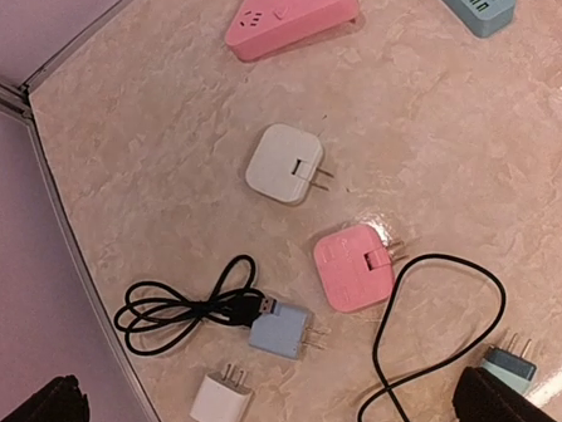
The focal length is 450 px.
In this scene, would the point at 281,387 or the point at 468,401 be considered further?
the point at 281,387

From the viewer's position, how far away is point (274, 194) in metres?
0.39

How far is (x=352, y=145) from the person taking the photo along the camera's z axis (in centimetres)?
39.0

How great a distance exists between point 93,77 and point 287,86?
10.08 inches

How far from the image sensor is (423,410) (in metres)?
0.33

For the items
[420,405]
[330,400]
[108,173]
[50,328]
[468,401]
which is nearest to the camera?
[468,401]

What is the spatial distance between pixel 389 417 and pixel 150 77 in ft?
1.39

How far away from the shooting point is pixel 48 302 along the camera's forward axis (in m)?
0.41

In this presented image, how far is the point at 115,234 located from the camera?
446mm

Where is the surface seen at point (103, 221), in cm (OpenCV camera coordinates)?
(-19.0, 1.3, 45.3)

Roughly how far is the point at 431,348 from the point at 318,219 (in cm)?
14.7

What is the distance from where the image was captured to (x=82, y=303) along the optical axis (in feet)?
1.51

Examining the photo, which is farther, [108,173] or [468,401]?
[108,173]

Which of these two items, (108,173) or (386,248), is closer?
(386,248)

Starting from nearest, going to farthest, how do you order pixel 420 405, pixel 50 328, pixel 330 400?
1. pixel 420 405
2. pixel 330 400
3. pixel 50 328

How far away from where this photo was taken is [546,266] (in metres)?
0.32

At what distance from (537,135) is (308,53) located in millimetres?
232

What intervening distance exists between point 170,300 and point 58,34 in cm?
40.3

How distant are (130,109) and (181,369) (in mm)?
286

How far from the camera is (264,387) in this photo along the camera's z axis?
0.37 meters

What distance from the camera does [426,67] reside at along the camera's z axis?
0.38m

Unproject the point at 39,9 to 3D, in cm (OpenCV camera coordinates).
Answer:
(-31.2, -25.8, 47.4)

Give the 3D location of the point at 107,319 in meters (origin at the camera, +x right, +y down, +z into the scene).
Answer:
(-0.186, 0.119, 0.446)
